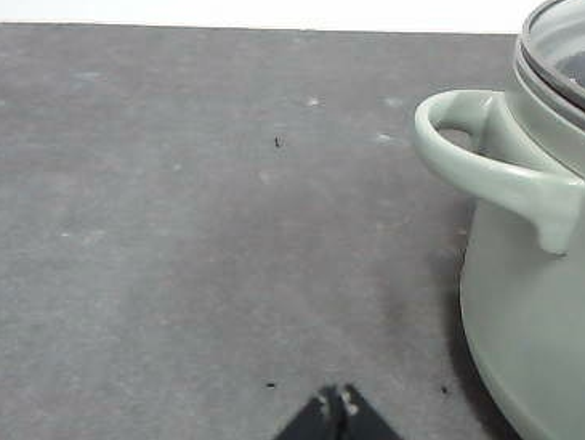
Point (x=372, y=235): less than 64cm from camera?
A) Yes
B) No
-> A)
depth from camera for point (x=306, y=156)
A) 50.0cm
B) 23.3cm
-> A)
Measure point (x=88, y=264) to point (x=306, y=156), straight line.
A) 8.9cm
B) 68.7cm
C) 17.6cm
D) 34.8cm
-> C)
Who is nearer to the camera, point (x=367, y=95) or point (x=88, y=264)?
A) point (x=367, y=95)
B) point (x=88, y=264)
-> B)
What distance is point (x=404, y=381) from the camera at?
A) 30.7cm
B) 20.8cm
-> A)
